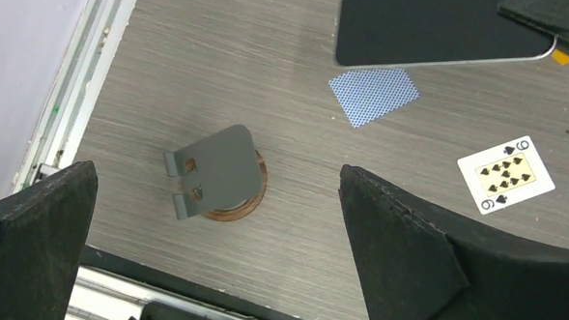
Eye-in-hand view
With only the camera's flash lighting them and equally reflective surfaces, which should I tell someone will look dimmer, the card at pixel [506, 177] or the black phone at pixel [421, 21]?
The card.
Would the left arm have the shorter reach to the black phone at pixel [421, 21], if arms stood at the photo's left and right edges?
No.
